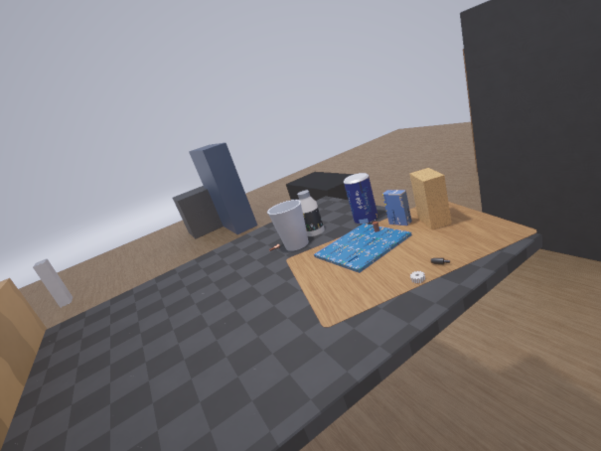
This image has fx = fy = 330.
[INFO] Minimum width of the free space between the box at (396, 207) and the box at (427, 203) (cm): 1.9 centimetres
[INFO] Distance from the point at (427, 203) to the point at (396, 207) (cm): 8.8 centimetres
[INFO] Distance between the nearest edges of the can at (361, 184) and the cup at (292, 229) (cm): 12.1 centimetres
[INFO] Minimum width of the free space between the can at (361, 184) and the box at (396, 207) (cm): 5.1 centimetres
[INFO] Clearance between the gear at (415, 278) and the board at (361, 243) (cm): 10.2 centimetres
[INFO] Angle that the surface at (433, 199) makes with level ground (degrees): 90 deg
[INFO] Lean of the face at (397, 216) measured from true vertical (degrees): 0 deg
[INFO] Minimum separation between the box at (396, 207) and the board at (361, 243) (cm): 2.8 centimetres
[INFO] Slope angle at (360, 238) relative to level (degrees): 0 deg
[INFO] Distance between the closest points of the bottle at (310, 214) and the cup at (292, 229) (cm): 0.9 centimetres
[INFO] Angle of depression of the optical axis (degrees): 20 deg
